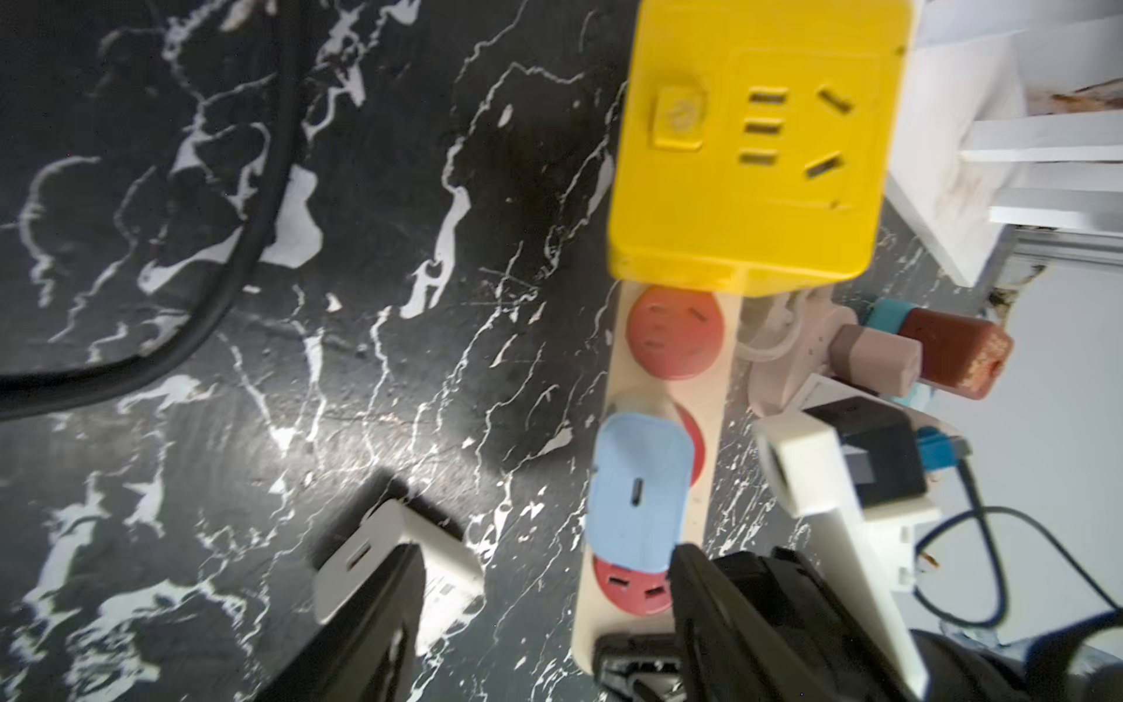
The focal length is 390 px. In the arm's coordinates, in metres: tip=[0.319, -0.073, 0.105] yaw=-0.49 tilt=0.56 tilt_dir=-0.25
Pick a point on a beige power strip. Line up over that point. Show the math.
Beige power strip: at (699, 393)
Going straight down, the gripper lands at: (435, 398)
Gap right in the image ~ 0.071 m
Gap up in the image ~ 0.018 m
Image right, in the arm's axes = (cos(yaw), sin(yaw)) = (cos(-0.49), sin(-0.49)) = (0.882, -0.471)
Image up, in the arm's axes = (-sin(yaw), cos(yaw)) = (0.471, 0.882)
Move = gap right * image right + gap up * image up = 0.071 * (0.882, -0.471) + 0.018 * (0.471, 0.882) = (0.071, -0.018) m
Target = tip + move = (0.319, -0.073) + (0.071, -0.018) = (0.390, -0.091) m
Distance to move = sqrt(0.071**2 + (-0.018)**2) = 0.073 m
Lined up before the move (within 0.02 m)? 0.073 >= 0.02, so no
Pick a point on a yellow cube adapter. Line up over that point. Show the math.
Yellow cube adapter: at (762, 83)
Going straight down, the gripper lands at: (435, 398)
Gap right in the image ~ 0.053 m
Gap up in the image ~ 0.101 m
Image right, in the arm's axes = (cos(yaw), sin(yaw)) = (cos(-0.49), sin(-0.49)) = (0.882, -0.471)
Image up, in the arm's axes = (-sin(yaw), cos(yaw)) = (0.471, 0.882)
Move = gap right * image right + gap up * image up = 0.053 * (0.882, -0.471) + 0.101 * (0.471, 0.882) = (0.094, 0.064) m
Target = tip + move = (0.319, -0.073) + (0.094, 0.064) = (0.413, -0.009) m
Distance to move = sqrt(0.094**2 + 0.064**2) = 0.114 m
Lined up before the move (within 0.02 m)? 0.114 >= 0.02, so no
